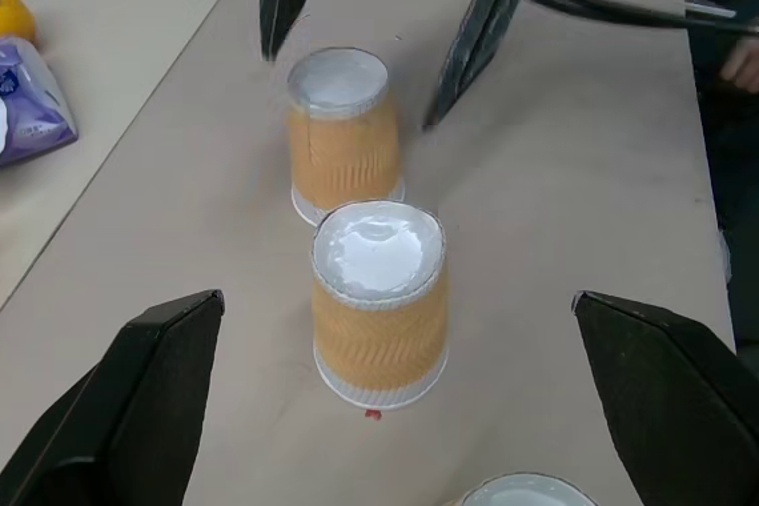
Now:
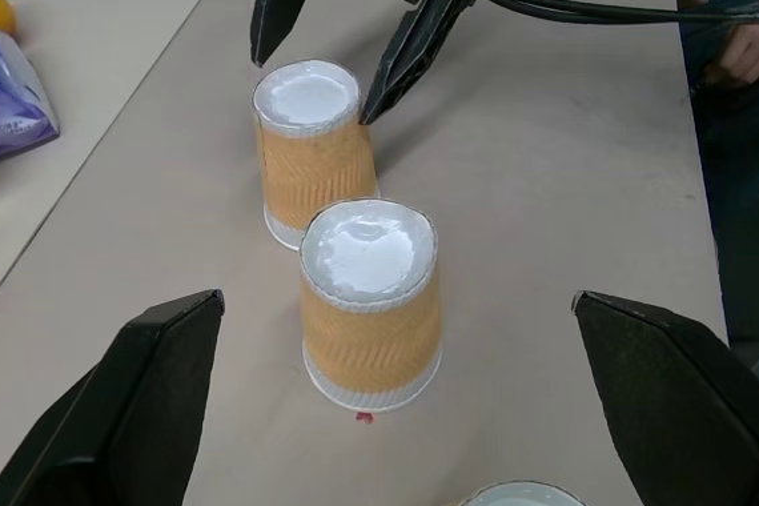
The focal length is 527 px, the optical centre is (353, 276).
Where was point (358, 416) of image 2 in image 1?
[367, 413]
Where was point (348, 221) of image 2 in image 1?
[358, 222]
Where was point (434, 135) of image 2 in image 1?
[444, 138]
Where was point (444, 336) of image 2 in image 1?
[452, 336]
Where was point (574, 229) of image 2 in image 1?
[582, 232]
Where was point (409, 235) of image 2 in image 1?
[418, 235]
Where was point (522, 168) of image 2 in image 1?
[531, 171]
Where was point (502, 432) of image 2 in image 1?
[509, 430]
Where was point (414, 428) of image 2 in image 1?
[422, 425]
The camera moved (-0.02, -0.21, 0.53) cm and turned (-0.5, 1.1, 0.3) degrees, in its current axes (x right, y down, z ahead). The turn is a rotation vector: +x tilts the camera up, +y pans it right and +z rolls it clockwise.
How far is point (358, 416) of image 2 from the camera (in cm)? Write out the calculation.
Match in image 1: (367, 413)
Lens distortion: small
Corrected for the turn = (367, 413) rotated by (0.5, -1.1, -0.3) degrees = (358, 408)
Parallax in y = 408 − 416 = -8 px, too small to triangulate
Depth by eye ≈ 24.8 cm
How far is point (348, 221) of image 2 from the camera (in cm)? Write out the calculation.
Match in image 1: (358, 222)
Lens distortion: small
Corrected for the turn = (358, 222) rotated by (0.5, -1.1, -0.3) degrees = (348, 217)
Parallax in y = 217 − 221 = -4 px, too small to triangulate
Depth by eye ≈ 20.8 cm
